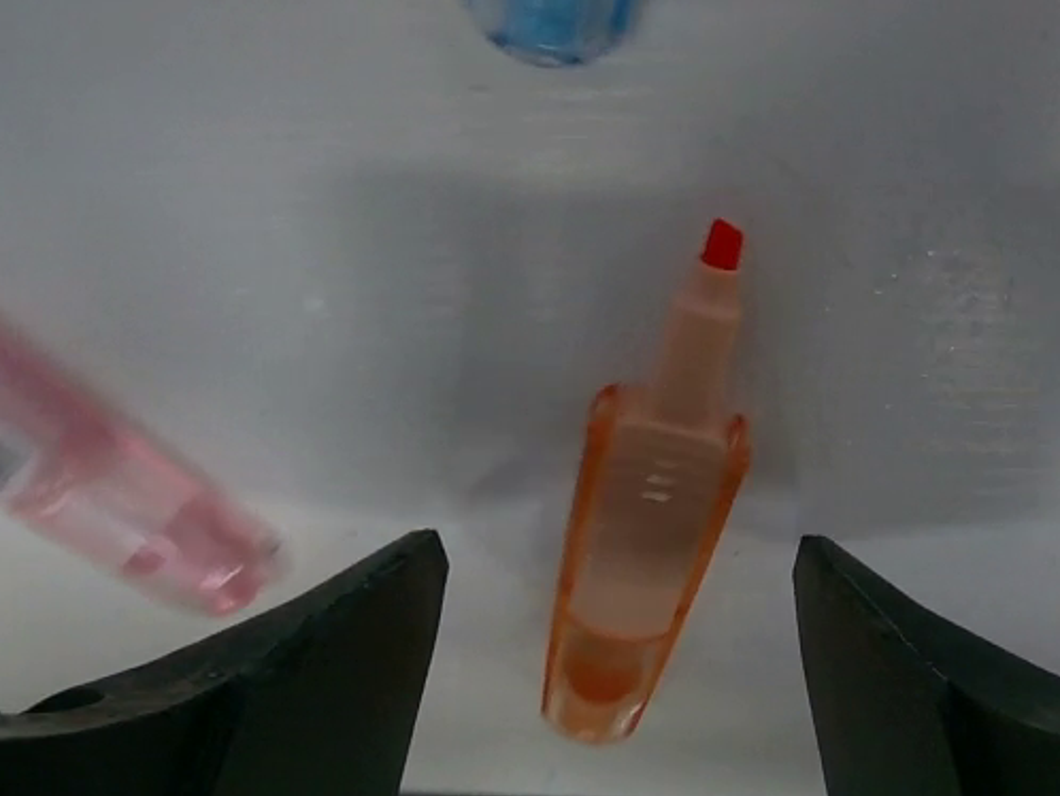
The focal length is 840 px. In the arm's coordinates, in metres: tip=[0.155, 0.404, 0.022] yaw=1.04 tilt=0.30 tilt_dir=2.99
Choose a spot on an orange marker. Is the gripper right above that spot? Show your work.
Orange marker: at (648, 520)
Where the gripper would land: (615, 556)
Error right in the image ≈ 0.006 m
Error up in the image ≈ 0.011 m
Image right, in the arm's axes = (cos(yaw), sin(yaw)) = (cos(1.04), sin(1.04)) = (0.506, 0.862)
Image up, in the arm's axes = (-sin(yaw), cos(yaw)) = (-0.862, 0.506)
Move = error right * image right + error up * image up = 0.006 * (0.506, 0.862) + 0.011 * (-0.862, 0.506) = (-0.006, 0.011) m
New position = tip + move = (0.155, 0.404) + (-0.006, 0.011) = (0.149, 0.415) m
Distance to move = sqrt((-0.006)^2 + 0.011^2) = 0.013 m
Lined up (within 0.02 m)? 0.013 < 0.02, so yes
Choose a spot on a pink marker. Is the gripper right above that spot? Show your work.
Pink marker: at (98, 488)
Where the gripper would land: (615, 556)
Error right in the image ≈ -0.093 m
Error up in the image ≈ 0.009 m
Image right, in the arm's axes = (cos(yaw), sin(yaw)) = (cos(1.04), sin(1.04)) = (0.506, 0.862)
Image up, in the arm's axes = (-sin(yaw), cos(yaw)) = (-0.862, 0.506)
Move = error right * image right + error up * image up = -0.093 * (0.506, 0.862) + 0.009 * (-0.862, 0.506) = (-0.055, -0.076) m
New position = tip + move = (0.155, 0.404) + (-0.055, -0.076) = (0.100, 0.328) m
Distance to move = sqrt((-0.055)^2 + (-0.076)^2) = 0.094 m
Lined up (within 0.02 m)? 0.094 >= 0.02, so no
